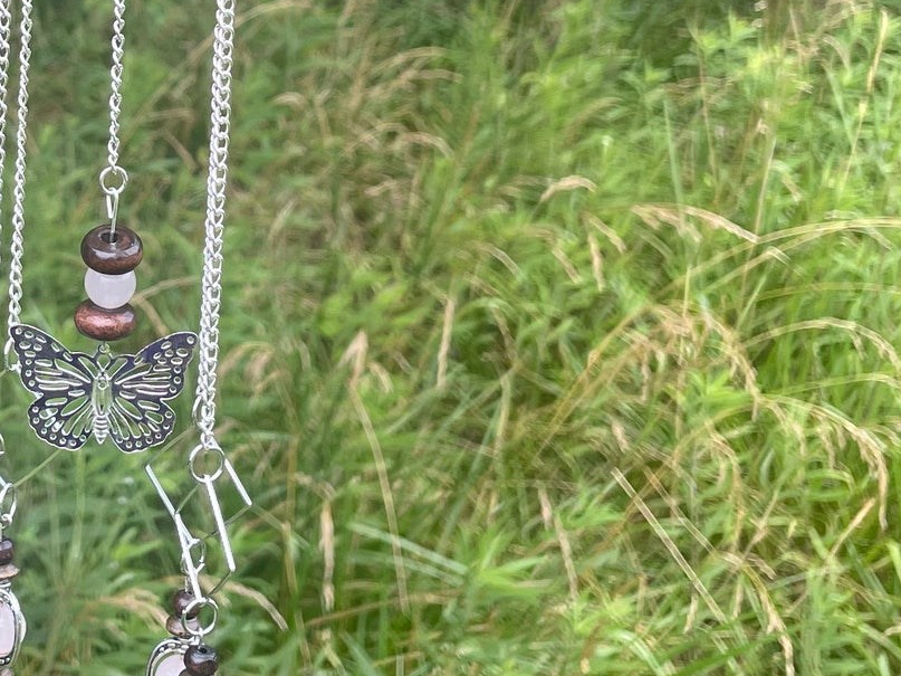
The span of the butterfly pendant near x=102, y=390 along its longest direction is 3.1 cm.
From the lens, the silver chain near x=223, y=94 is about 49.6 cm away.
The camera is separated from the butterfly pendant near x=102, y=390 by 50.2 cm.
